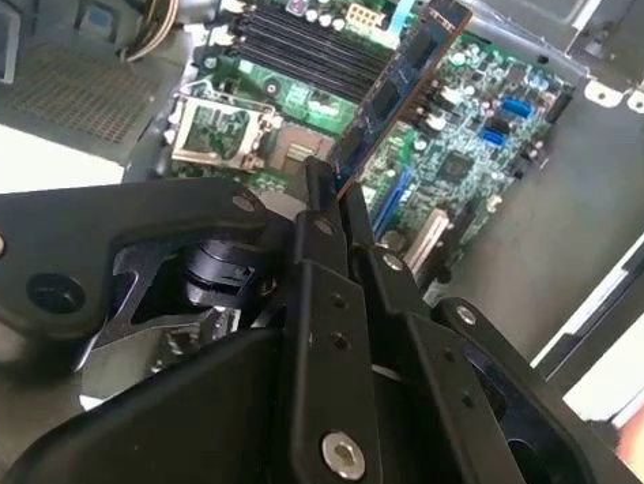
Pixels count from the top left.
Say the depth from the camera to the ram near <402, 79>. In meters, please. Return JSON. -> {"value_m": 0.136}
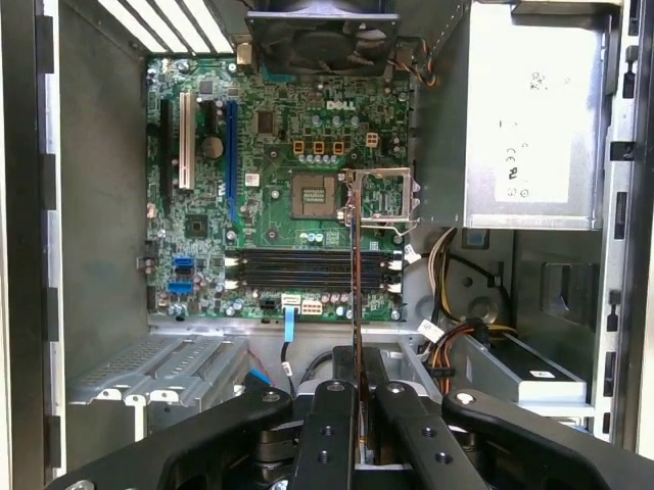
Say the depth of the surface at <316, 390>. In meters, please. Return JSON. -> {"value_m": 0.116}
